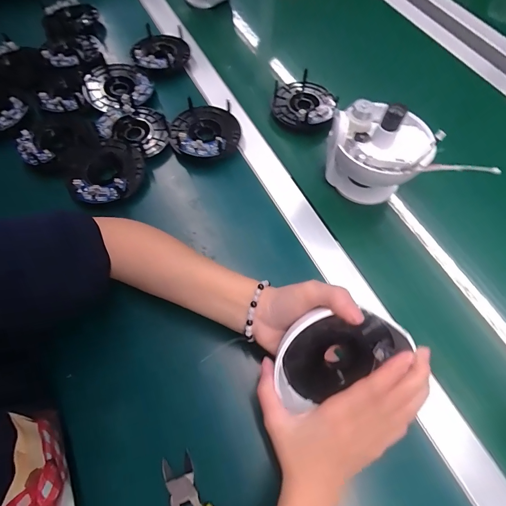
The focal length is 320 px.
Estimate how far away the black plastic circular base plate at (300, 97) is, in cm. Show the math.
Edges: (271, 102), (337, 101)
Actual size ~ 10.4 cm
Size in pixels = sqrt((337 - 271)**2 + (102 - 101)**2) = 66 px
Distance from the camera = focal length * actual size / size in pixels = 320 * 10.4 / 66 = 50.4 cm
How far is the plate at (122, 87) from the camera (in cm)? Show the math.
Edges: (82, 94), (151, 81)
Actual size ~ 11.1 cm
Size in pixels = sqrt((151 - 82)**2 + (94 - 81)**2) = 70 px
Distance from the camera = focal length * actual size / size in pixels = 320 * 11.1 / 70 = 50.7 cm
